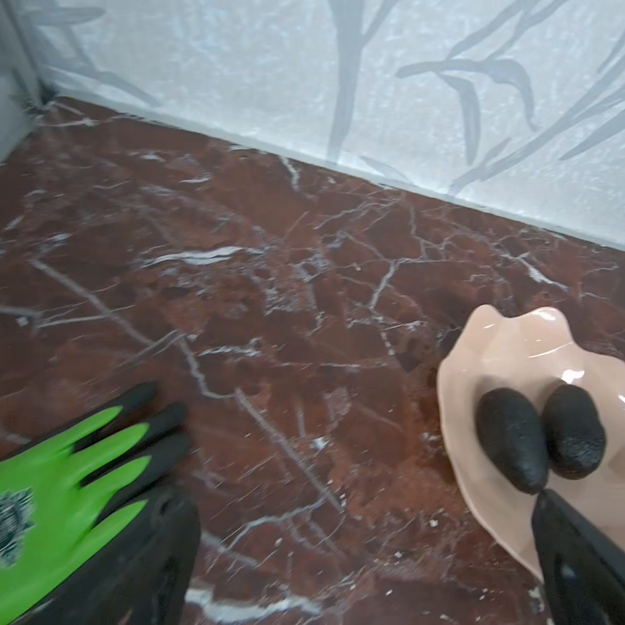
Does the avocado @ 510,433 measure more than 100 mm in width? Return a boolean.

False

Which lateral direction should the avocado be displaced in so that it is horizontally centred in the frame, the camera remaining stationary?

Left

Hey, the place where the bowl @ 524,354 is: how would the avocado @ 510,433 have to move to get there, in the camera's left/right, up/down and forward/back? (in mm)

Right: 51 mm, up: 59 mm, forward: 82 mm

